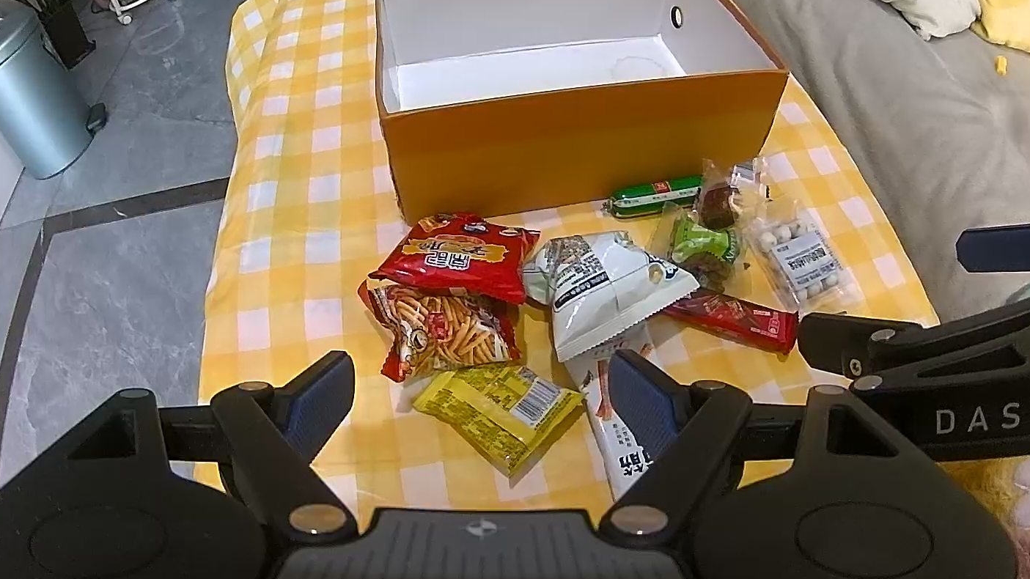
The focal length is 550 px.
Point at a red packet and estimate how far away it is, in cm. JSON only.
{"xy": [460, 256], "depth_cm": 32.8}
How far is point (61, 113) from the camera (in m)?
1.043
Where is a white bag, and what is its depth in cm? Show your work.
Location: (599, 293)
Edge pixels: (578, 236), (632, 328)
Size in pixels = √((632 − 578)² + (328 − 236)²) = 107 px
Actual size ≈ 6.3 cm
Distance from the camera = focal length × actual size / size in pixels = 550 × 6.3 / 107 = 32.4 cm
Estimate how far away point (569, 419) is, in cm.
31.8
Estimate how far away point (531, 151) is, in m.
0.369
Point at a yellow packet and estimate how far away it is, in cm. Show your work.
Location: (500, 403)
Edge pixels: (469, 444), (526, 368)
Size in pixels = √((526 − 469)² + (444 − 368)²) = 95 px
Actual size ≈ 5.8 cm
Distance from the camera = focal length × actual size / size in pixels = 550 × 5.8 / 95 = 33.6 cm
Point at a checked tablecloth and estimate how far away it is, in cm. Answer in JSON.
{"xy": [302, 121], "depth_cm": 50.4}
